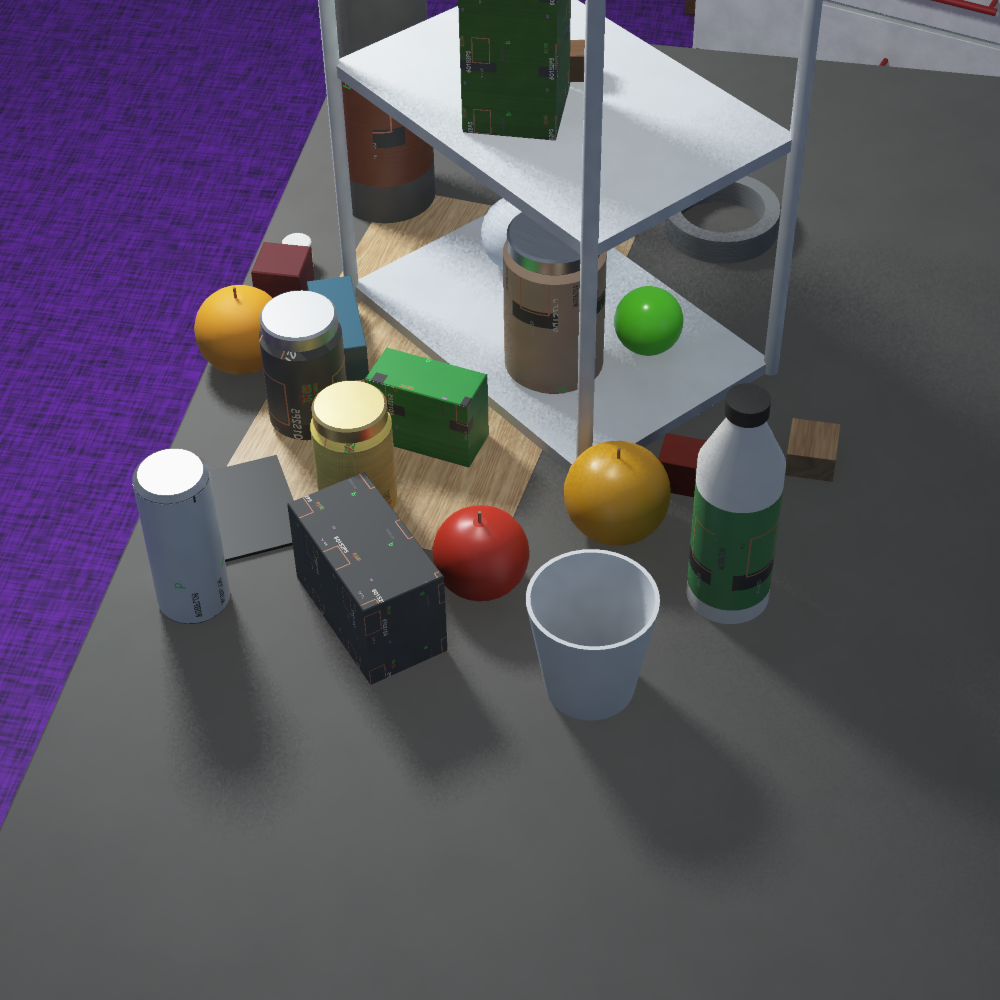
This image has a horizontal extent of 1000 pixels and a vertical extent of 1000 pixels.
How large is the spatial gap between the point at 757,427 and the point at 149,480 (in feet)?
1.361

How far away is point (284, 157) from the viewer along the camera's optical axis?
3.056 metres

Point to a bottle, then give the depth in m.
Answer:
(736,511), 1.312 m

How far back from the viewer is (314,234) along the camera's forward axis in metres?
1.722

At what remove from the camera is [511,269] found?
4.847 feet

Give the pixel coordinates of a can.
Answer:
(182, 535)

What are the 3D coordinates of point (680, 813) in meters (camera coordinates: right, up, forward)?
(0.120, -0.209, 1.281)

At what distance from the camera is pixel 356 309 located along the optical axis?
5.218 ft

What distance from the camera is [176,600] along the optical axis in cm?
138.0

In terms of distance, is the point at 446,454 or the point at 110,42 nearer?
the point at 446,454

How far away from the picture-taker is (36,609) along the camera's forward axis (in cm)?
239.7

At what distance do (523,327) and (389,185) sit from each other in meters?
0.269

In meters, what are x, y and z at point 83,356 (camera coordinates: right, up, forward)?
(-0.591, 0.204, 2.729)

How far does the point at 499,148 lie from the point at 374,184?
308 mm

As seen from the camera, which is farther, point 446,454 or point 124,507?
point 124,507

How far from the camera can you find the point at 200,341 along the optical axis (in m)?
1.559

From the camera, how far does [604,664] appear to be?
4.188ft

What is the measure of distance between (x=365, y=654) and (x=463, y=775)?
0.111m

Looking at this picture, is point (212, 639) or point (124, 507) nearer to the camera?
point (212, 639)
